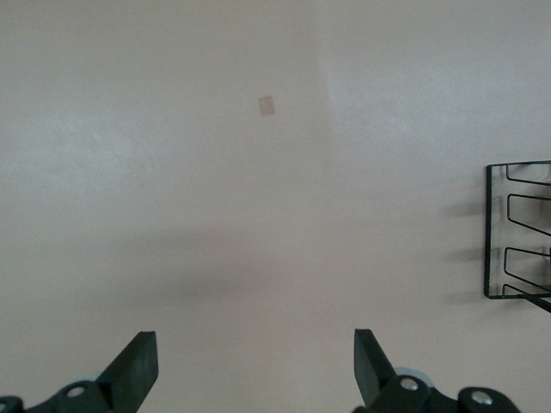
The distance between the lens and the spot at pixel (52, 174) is 0.579 metres.
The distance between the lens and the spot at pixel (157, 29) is 0.537 metres.
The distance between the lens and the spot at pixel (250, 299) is 0.589 metres.
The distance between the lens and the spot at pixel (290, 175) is 0.557 metres.
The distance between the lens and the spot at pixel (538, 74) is 0.515 metres.
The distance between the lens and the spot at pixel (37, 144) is 0.574 metres.
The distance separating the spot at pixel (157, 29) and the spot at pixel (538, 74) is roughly 0.607 metres.
